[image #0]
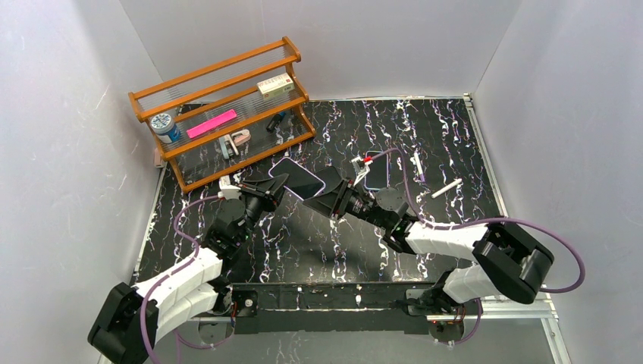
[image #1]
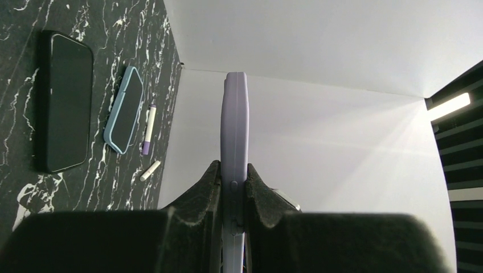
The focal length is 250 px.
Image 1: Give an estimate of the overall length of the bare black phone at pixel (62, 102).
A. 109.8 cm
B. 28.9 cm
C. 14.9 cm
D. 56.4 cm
C

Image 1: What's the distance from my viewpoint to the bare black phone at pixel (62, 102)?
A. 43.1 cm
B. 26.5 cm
B

